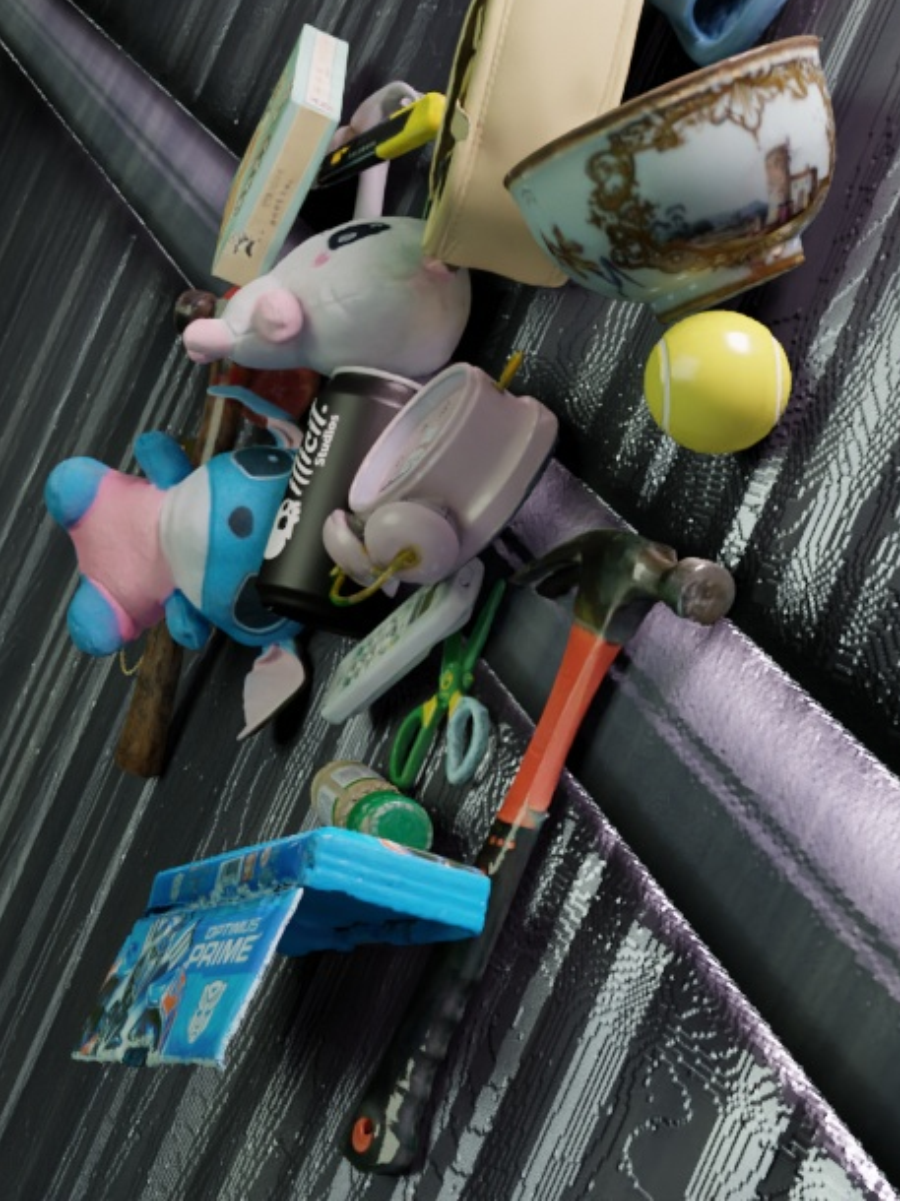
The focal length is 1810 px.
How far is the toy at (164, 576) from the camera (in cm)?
114.5
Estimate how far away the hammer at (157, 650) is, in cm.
121.8
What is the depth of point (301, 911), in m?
0.82
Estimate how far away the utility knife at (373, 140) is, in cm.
122.1
